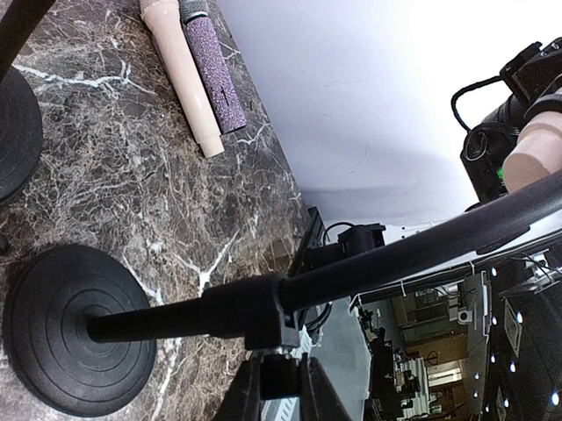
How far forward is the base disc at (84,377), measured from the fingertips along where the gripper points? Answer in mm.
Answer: Roughly 20 mm.
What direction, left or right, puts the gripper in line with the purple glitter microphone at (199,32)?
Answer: For the purple glitter microphone at (199,32), it's left.
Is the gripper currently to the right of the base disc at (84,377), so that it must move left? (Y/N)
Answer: Y
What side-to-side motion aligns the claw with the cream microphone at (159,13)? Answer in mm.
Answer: Roughly 140 mm to the left for the cream microphone at (159,13).
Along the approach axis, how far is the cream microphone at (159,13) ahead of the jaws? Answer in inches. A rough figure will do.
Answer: Roughly 12 in.
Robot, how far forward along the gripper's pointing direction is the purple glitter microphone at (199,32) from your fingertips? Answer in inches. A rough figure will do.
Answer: 15 in more.
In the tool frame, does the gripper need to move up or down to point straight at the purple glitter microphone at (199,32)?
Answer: In the gripper frame, the vertical direction toward the purple glitter microphone at (199,32) is up.
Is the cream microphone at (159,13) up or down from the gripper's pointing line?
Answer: For pointing at the cream microphone at (159,13), the required vertical shift in gripper coordinates is up.
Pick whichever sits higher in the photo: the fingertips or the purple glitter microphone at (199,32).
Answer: In the photo, the purple glitter microphone at (199,32) appears higher than the fingertips.
